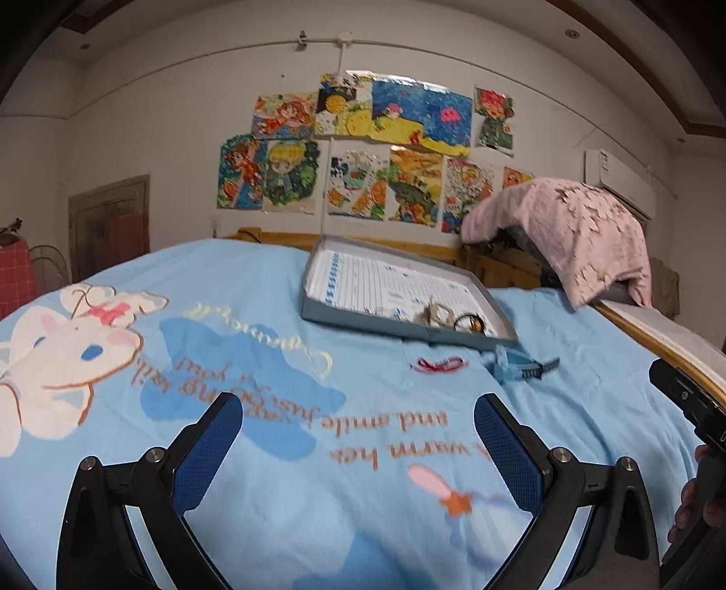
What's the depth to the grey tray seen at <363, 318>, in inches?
approximately 14.4 in
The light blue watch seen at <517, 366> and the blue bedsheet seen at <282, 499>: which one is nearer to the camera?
the blue bedsheet
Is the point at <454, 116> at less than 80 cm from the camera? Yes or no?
no
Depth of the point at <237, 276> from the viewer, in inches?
approximately 15.3 in
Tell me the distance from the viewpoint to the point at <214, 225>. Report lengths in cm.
approximately 120.3 cm
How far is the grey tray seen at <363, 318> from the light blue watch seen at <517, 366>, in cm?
approximately 21.9 cm
